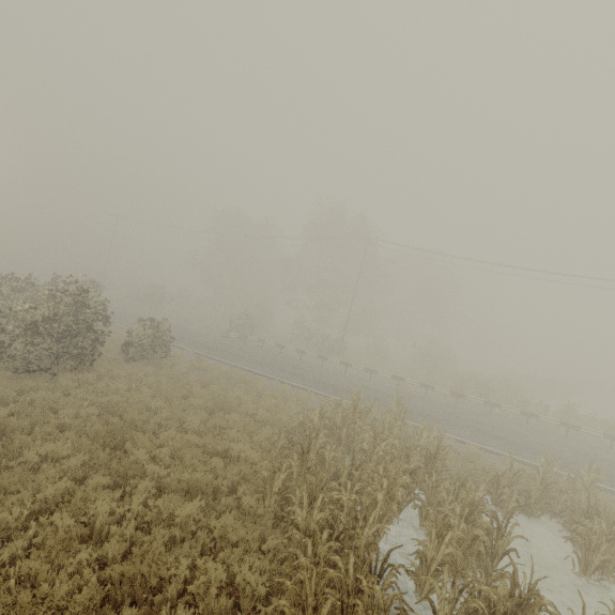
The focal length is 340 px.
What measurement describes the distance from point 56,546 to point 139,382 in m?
9.05

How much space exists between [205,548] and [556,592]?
809 cm

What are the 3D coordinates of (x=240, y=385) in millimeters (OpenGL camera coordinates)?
(-3232, -3800, -16685)

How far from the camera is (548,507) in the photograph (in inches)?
403

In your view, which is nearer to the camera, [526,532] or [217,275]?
[526,532]

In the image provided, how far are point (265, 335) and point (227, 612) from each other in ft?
113

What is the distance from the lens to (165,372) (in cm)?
1598

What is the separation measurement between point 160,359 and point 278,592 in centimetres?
1455

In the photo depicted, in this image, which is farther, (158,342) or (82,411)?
(158,342)

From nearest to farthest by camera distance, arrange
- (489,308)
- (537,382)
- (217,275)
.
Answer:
(537,382), (217,275), (489,308)

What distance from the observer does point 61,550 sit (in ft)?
18.3

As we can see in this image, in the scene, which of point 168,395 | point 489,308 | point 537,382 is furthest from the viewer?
point 489,308

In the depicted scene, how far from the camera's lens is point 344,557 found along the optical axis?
18.4 ft

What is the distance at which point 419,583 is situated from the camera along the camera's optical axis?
6244mm

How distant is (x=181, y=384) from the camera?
1541cm

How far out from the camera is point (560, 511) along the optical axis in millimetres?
10364

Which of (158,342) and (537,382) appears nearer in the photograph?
(158,342)

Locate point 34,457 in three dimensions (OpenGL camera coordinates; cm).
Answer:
(-576, -318, -747)

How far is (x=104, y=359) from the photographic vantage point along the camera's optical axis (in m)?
16.3

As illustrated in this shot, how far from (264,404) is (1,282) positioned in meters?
15.1

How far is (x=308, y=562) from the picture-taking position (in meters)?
5.05
